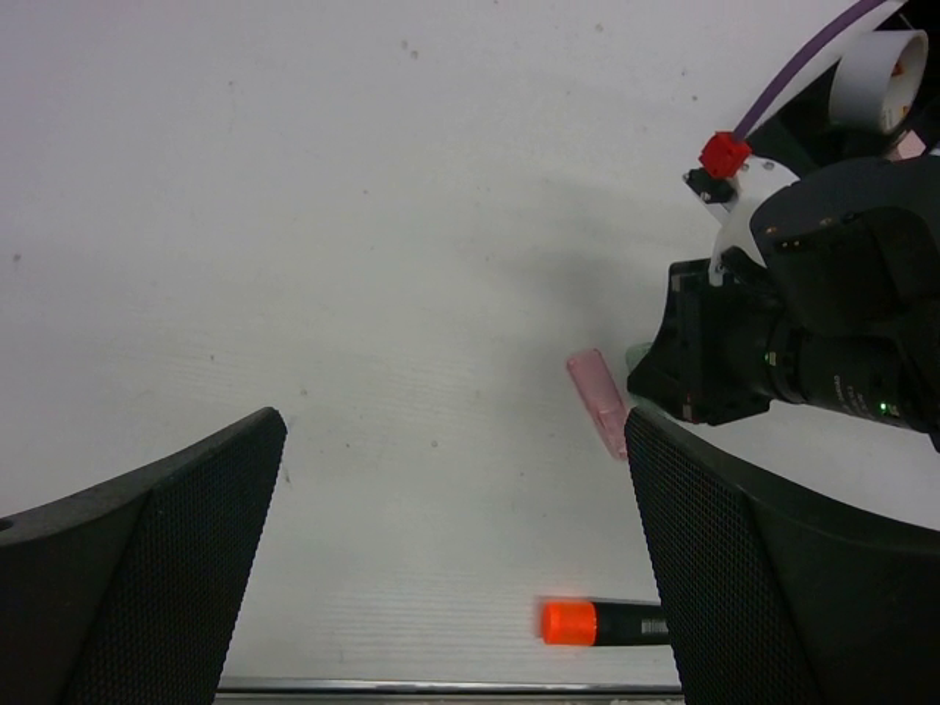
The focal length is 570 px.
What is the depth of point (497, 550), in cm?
38.0
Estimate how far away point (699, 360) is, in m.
0.326
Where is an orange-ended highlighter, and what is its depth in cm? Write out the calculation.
Location: (573, 623)
Edges: (605, 601), (605, 645)
Size in pixels = 645 - 601 = 44 px
Actual size ≈ 2.7 cm
Depth = focal length · actual size / size in pixels = 570 · 2.7 / 44 = 35.0 cm
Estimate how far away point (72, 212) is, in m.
0.362
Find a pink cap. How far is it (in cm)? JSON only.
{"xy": [589, 370], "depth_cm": 41.9}
